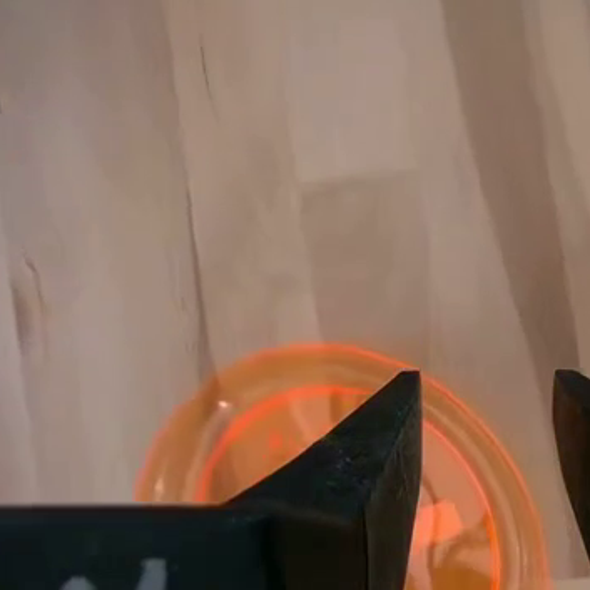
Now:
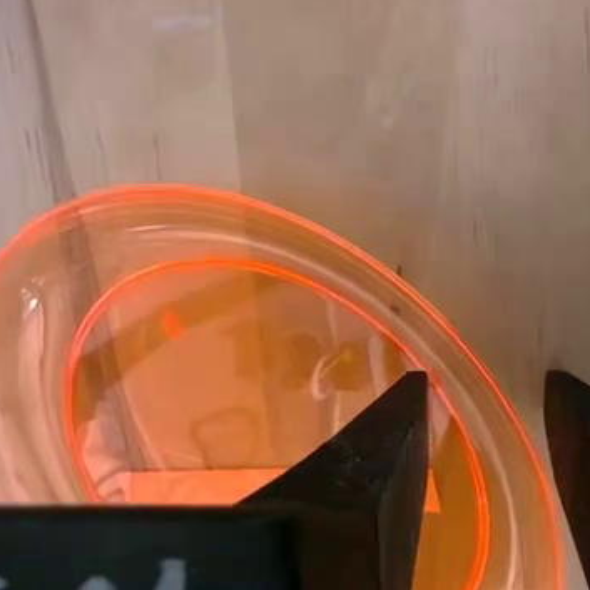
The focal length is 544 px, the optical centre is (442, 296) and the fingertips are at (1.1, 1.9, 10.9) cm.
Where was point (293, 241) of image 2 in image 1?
[353, 365]
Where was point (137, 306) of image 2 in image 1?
[256, 433]
